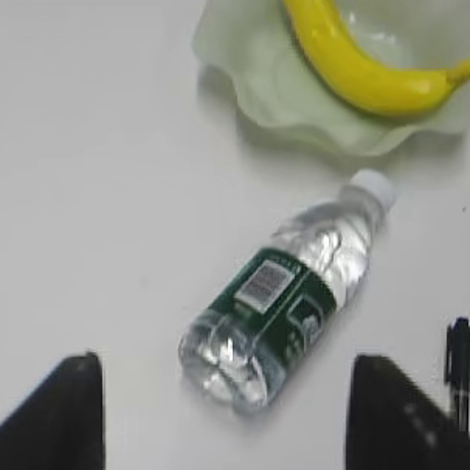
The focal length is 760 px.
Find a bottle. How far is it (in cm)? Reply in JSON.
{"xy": [247, 342], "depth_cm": 40.6}
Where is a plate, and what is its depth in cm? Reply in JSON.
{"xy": [410, 14], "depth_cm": 60.0}
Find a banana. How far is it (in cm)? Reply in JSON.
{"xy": [379, 89], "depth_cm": 53.7}
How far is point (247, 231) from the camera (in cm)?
50.9
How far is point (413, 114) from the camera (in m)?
0.535
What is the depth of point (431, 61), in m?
0.577
